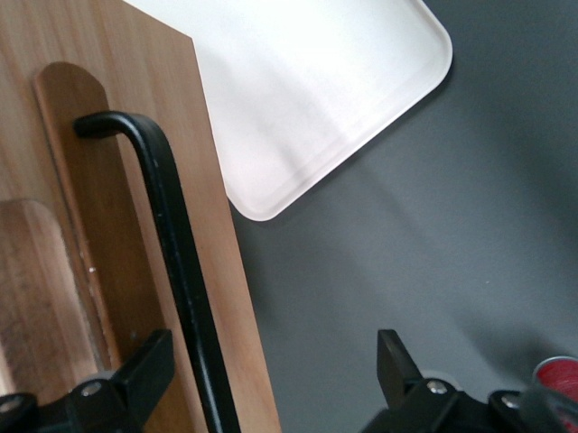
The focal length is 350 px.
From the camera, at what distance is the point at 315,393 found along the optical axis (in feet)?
1.410

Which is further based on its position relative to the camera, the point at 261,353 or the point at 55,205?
the point at 261,353

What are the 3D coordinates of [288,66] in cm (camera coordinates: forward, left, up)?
(35.9, 0.5, 15.6)

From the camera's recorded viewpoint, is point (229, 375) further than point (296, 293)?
No

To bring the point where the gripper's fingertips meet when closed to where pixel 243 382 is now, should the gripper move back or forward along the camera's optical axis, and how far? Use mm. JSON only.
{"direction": "forward", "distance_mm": 61}

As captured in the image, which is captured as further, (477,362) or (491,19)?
(477,362)

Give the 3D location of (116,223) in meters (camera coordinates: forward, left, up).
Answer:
(0.137, 0.070, -0.003)

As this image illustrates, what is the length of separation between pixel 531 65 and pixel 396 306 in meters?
0.259

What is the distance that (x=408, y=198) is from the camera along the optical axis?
350 millimetres

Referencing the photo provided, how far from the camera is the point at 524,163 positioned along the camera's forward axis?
1.026 ft

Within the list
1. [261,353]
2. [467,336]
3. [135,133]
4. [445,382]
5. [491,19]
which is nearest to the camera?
[445,382]

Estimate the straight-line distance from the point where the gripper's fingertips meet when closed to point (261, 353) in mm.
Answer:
103

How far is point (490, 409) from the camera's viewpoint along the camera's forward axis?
0.090 meters

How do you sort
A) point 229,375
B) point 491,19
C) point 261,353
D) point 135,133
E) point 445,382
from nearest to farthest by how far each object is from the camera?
point 445,382, point 135,133, point 229,375, point 261,353, point 491,19

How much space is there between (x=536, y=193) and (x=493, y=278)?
0.089 metres

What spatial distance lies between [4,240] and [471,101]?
1.140ft

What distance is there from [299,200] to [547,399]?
0.311m

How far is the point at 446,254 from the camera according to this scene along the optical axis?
1.146 ft

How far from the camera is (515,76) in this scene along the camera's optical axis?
0.992ft

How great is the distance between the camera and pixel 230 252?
23.3cm

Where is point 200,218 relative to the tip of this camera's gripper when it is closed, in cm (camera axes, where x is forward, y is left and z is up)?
(5.1, 4.5, 5.2)

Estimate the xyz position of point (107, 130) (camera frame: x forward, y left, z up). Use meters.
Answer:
(0.124, 0.067, 0.031)

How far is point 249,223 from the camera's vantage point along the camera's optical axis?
0.412 metres

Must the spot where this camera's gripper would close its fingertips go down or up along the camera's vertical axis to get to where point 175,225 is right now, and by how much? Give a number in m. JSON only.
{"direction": "up", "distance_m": 0.050}

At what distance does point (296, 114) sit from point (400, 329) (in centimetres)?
25.9

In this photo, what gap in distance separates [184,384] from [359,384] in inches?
11.96

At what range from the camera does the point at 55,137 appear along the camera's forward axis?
4.68 inches
